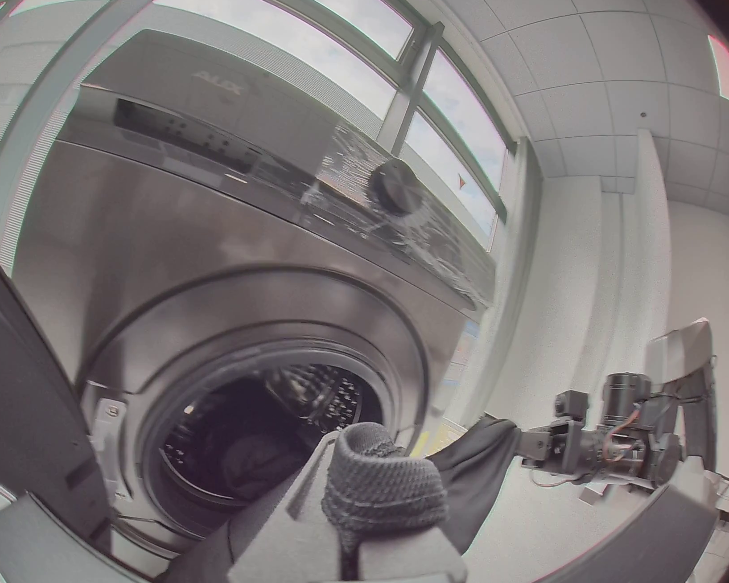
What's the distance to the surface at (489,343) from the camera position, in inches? 68.1 in
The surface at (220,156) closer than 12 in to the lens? yes
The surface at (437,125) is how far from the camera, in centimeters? 130.1 cm
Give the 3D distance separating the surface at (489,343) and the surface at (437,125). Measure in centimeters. 162.9 cm
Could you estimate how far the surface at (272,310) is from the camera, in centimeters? 18.6 cm
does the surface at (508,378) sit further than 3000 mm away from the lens no
